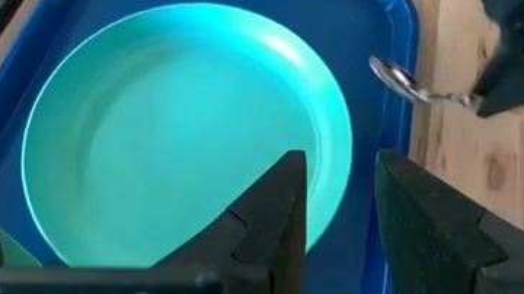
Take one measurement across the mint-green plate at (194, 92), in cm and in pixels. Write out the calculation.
Actual size ≈ 25.2 cm
Edges: (24, 148), (348, 118)
Size in the image = √((348 − 24)² + (148 − 118)²) = 325 px
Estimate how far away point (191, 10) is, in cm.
43.2
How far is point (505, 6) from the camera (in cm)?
27.3
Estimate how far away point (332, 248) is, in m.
0.379
